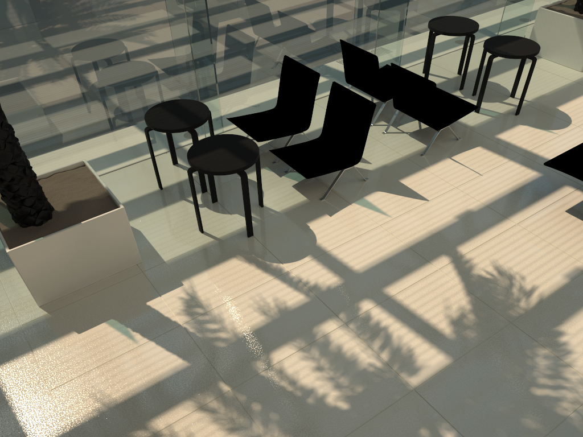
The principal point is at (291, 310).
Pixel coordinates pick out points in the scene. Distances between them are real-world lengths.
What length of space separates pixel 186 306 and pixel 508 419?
2.75 m

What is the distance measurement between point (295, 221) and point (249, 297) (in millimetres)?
1173

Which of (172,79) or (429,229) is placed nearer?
(429,229)

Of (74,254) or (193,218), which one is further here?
(193,218)

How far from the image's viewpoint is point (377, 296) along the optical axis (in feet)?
14.6

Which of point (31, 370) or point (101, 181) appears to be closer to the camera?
point (31, 370)

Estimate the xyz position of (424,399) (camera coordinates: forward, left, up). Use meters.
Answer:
(3.72, -1.00, -0.66)

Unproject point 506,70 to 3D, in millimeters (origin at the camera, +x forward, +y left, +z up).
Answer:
(7585, -3284, 3678)

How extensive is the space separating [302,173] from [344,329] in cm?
190

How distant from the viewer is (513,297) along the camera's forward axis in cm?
439

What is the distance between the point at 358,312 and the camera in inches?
170

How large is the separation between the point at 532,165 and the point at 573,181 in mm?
481

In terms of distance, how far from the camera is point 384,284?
14.9 feet

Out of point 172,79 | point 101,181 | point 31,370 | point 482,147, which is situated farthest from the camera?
point 482,147

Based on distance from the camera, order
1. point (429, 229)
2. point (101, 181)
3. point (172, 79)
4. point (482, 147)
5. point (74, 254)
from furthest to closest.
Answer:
point (482, 147) > point (172, 79) > point (429, 229) > point (101, 181) > point (74, 254)

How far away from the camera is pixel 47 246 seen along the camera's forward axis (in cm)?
414

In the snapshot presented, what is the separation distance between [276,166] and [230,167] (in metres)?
1.52

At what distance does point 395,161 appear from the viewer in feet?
19.4

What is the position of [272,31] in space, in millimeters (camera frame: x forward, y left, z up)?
(6033, 225, 3403)

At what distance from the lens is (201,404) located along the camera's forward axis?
12.2 feet

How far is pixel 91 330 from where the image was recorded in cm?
424

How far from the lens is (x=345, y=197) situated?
17.9 feet

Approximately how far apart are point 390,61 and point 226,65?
2484mm
